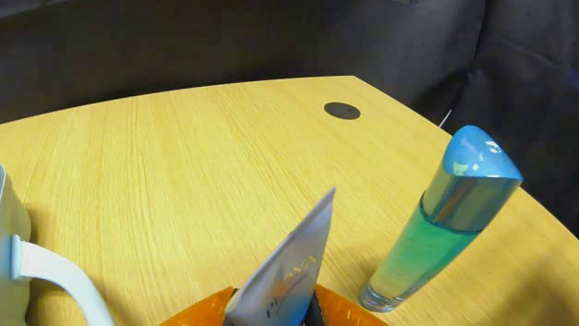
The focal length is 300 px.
Tell me the distance from the viewpoint to the wooden table at x=207, y=155.
[1] 63.8 cm
[2] 29.7 cm
[3] 6.4 cm
[4] 13.8 cm
Answer:
2
Tell me the distance from the viewpoint to the surface at x=263, y=140.
[1] 33.4 cm
[2] 50.1 cm
Answer:
1
Tell me the distance from the viewpoint to the surface at x=343, y=18.
[1] 96.3 cm
[2] 46.2 cm
Answer:
2
Tell me the distance from the viewpoint to the surface at x=208, y=263.
[1] 9.3 cm
[2] 19.5 cm
Answer:
2
Tell me the distance from the viewpoint to the surface at x=291, y=4.
[1] 153.2 cm
[2] 40.0 cm
[3] 78.3 cm
[4] 299.6 cm
Answer:
2
Tell me the distance from the viewpoint to the surface at x=100, y=283.
[1] 32.3 cm
[2] 16.1 cm
[3] 22.8 cm
Answer:
2
please estimate depth for the surface at x=352, y=268
[1] 36.9 cm
[2] 21.1 cm
Answer:
2
Could you estimate how far the surface at x=289, y=200 is from the camera?
[1] 26.2 cm
[2] 45.8 cm
Answer:
1
